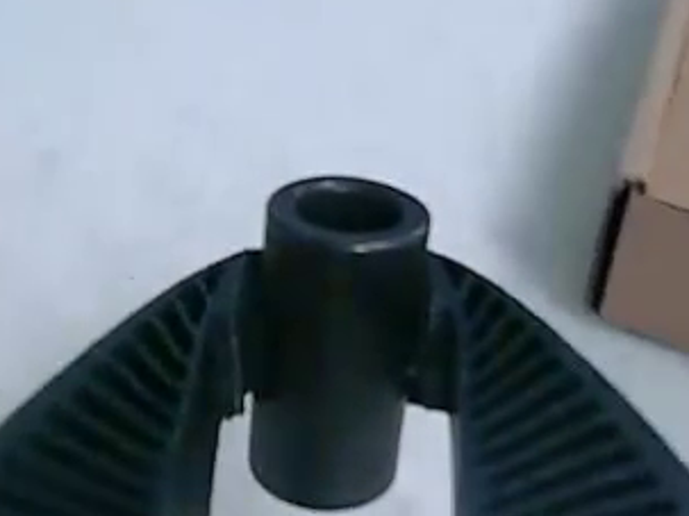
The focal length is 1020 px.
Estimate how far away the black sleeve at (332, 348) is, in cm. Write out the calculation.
Physical span ≈ 4.2 cm
Endpoints: (311, 507), (355, 178)
Span in pixels = √((355 - 311)² + (507 - 178)²) = 332 px
Distance = focal length · physical span / span in pixels = 1020 · 4.2 / 332 = 12.9 cm
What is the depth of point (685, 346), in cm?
21.5
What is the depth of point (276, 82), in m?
0.28
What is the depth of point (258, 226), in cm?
24.2
